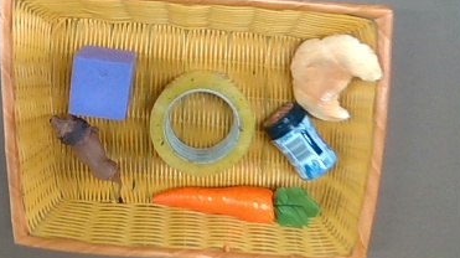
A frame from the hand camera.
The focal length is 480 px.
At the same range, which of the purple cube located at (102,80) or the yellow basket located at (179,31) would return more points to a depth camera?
the yellow basket
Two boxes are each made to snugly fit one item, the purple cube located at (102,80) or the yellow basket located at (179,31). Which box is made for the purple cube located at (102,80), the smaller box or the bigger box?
the smaller box
